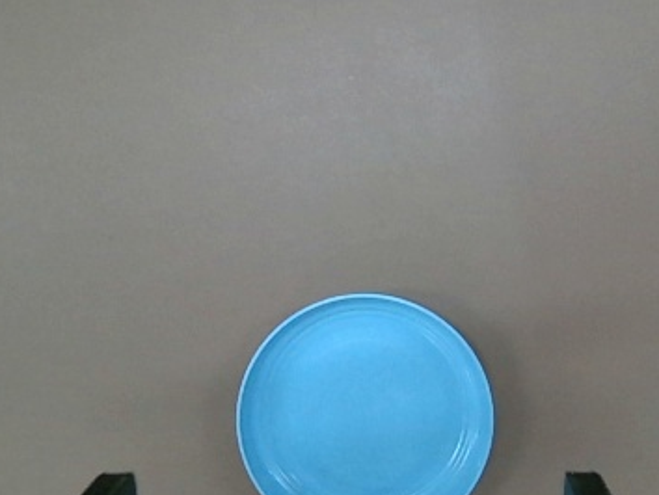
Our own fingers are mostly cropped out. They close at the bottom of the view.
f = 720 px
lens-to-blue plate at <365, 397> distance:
571 mm
